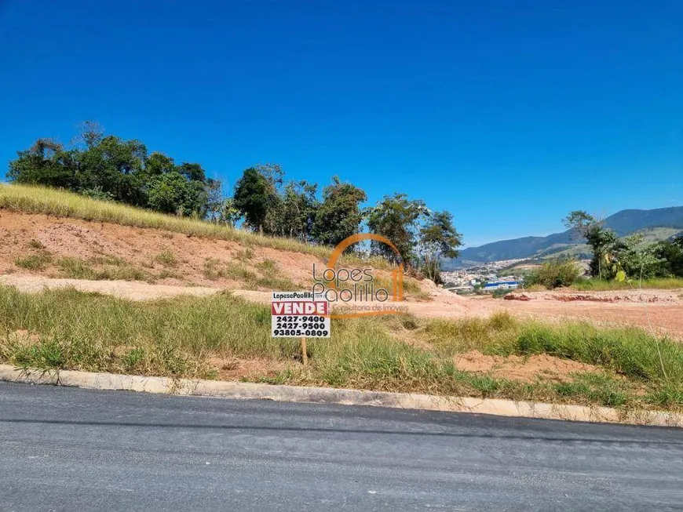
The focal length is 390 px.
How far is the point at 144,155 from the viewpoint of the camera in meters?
33.4

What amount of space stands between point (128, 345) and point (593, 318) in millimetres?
11276

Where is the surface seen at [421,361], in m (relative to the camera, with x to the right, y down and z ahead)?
(1.02, 1.35, 5.04)

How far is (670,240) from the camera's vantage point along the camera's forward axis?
31625 millimetres

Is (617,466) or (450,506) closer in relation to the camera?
(450,506)

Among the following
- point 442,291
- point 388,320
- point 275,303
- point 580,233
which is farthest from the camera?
point 580,233

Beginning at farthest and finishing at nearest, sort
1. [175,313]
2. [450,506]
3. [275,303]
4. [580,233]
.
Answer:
[580,233], [175,313], [275,303], [450,506]

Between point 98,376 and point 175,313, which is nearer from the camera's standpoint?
point 98,376

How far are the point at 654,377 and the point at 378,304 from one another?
26.3ft

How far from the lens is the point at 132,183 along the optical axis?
2888cm

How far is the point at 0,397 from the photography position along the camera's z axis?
13.3 ft

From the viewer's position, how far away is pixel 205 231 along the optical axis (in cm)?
1995

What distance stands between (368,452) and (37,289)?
10.0 metres

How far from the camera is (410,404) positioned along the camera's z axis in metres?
4.39

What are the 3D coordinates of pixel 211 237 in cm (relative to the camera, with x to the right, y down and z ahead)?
(-661, -92, 1994)

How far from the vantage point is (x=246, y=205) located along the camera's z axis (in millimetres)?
32281

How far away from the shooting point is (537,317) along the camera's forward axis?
9.88 m

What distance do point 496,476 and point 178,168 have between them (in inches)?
1563

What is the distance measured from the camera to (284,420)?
3.82m

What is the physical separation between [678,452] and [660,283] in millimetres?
22439

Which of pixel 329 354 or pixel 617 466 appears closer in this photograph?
pixel 617 466

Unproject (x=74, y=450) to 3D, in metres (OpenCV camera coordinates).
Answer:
(-2.10, 1.53, 3.09)

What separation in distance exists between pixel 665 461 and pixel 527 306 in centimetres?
1257
